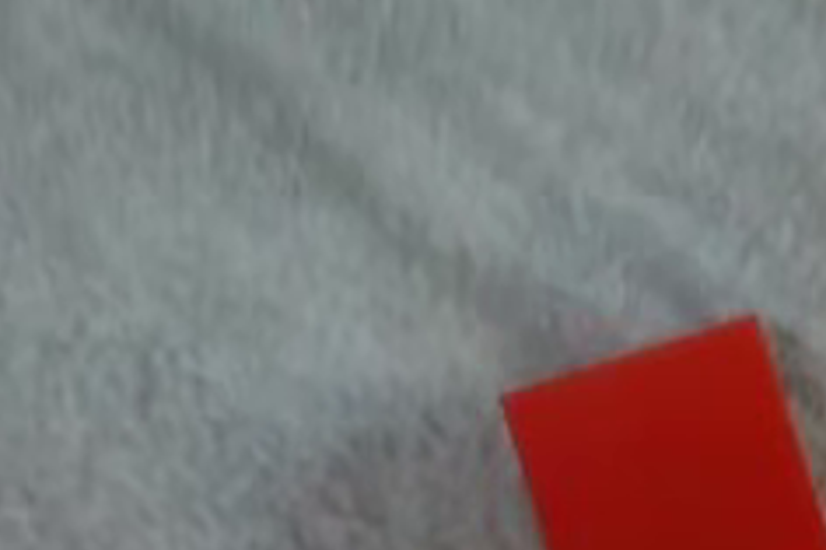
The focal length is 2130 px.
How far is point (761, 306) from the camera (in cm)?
33.5
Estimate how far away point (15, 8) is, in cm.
34.1
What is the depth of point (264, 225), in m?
0.34
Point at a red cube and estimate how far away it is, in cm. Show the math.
Position in the image: (666, 471)
Edges: (542, 527), (795, 445)
Span in the image = sqrt((795 - 542)**2 + (527 - 445)**2) = 266 px
Real span ~ 3.7 cm
Depth = focal length * real span / span in the image = 2130 * 3.7 / 266 = 29.6 cm
